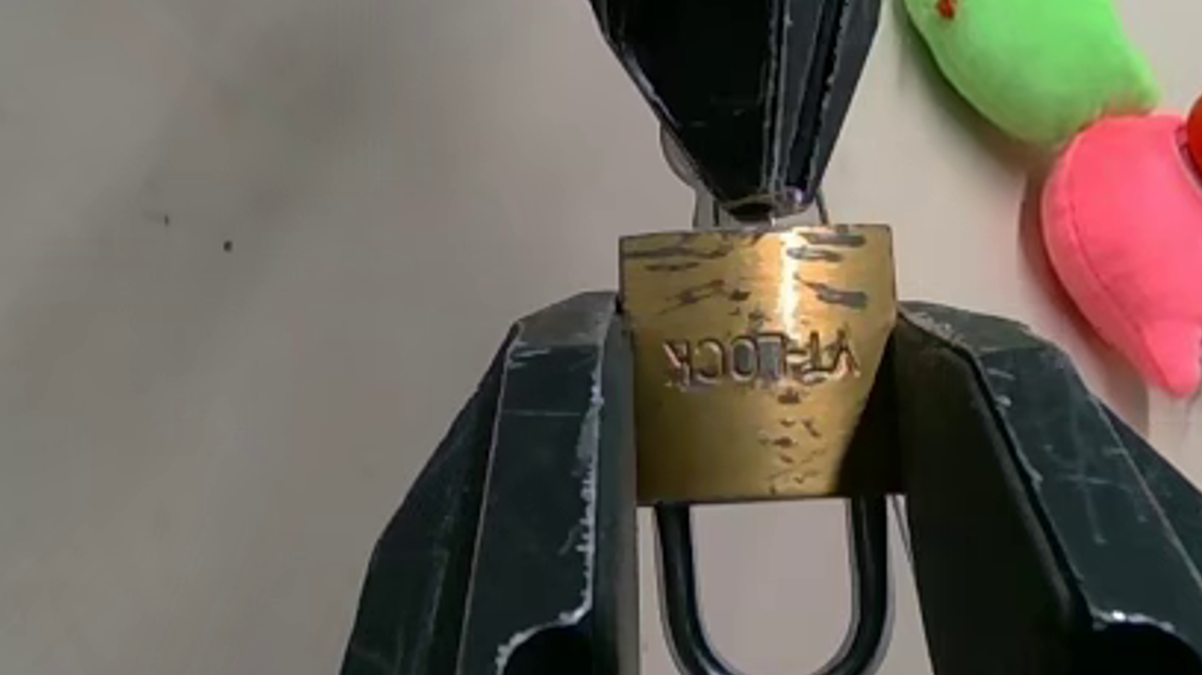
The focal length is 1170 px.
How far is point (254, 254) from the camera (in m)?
0.221
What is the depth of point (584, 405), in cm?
7.8
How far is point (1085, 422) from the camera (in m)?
0.075
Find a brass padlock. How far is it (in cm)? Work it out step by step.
Location: (755, 325)
Endpoints: (755, 231), (767, 499)
Apparent span = √((767 − 755)² + (499 − 231)²) = 268 px
Physical span ≈ 2.3 cm
Depth = focal length × physical span / apparent span = 1170 × 2.3 / 268 = 10.0 cm
